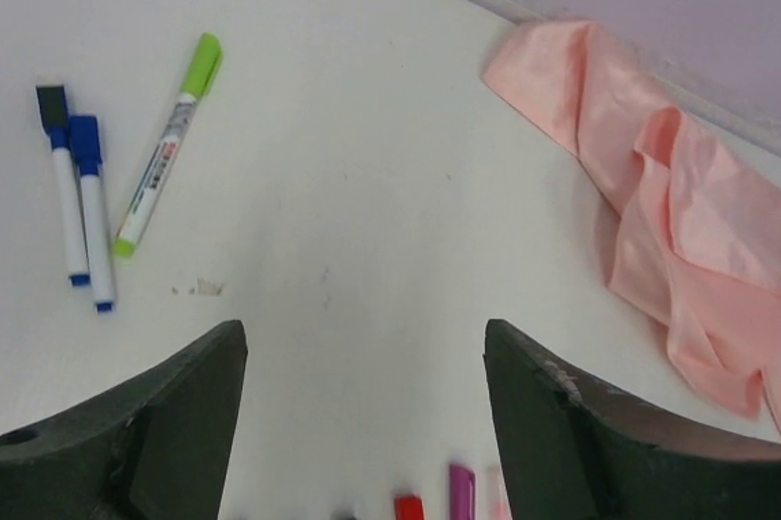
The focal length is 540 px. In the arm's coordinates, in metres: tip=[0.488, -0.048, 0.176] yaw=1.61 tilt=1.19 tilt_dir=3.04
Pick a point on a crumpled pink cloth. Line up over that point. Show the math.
Crumpled pink cloth: at (665, 237)
Spot straight below the gripper: (272, 377)
Error right in the picture ≈ 0.257 m
Error up in the picture ≈ 0.095 m
Picture right, in the arm's axes = (cos(yaw), sin(yaw)) = (cos(1.61), sin(1.61)) = (-0.039, 0.999)
Picture up, in the arm's axes = (-sin(yaw), cos(yaw)) = (-0.999, -0.039)
Move = error right * picture right + error up * picture up = 0.257 * (-0.039, 0.999) + 0.095 * (-0.999, -0.039) = (-0.105, 0.253) m
New position = tip + move = (0.488, -0.048) + (-0.105, 0.253) = (0.383, 0.205) m
Distance to move = sqrt((-0.105)^2 + 0.253^2) = 0.274 m
Already lined up (within 0.02 m)? 0.274 >= 0.02, so no
